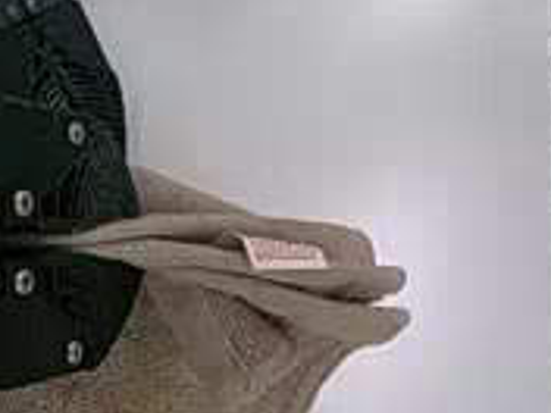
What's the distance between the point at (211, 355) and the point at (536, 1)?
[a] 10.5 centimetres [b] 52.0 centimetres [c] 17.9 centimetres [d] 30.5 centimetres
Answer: [b]
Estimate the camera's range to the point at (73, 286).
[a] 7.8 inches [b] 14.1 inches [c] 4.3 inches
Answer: [a]
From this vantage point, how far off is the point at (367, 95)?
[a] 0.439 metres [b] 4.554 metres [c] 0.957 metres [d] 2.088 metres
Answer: [a]
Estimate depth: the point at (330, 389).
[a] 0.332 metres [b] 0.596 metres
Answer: [a]
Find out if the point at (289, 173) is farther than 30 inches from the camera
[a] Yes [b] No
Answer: [b]
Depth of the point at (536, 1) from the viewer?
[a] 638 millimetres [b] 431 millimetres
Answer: [a]
